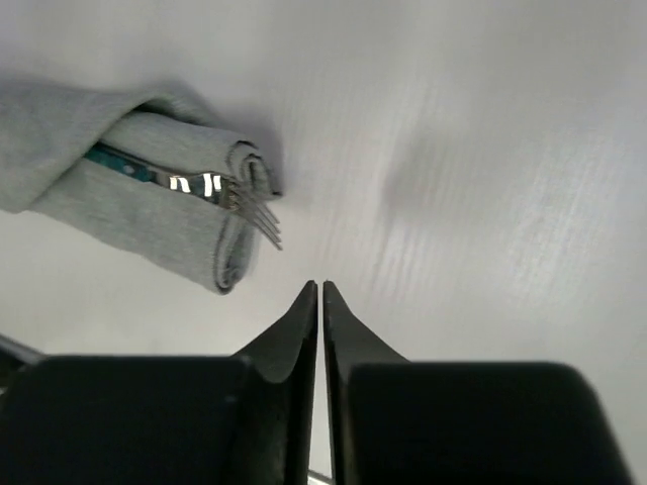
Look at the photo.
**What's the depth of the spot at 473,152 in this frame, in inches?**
8 in

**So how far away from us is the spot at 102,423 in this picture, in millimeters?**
30 mm

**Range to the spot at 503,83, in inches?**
7 in

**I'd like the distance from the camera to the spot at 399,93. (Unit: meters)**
0.20 m

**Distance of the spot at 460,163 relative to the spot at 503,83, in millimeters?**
42 mm

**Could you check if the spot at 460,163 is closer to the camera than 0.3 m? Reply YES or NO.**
YES

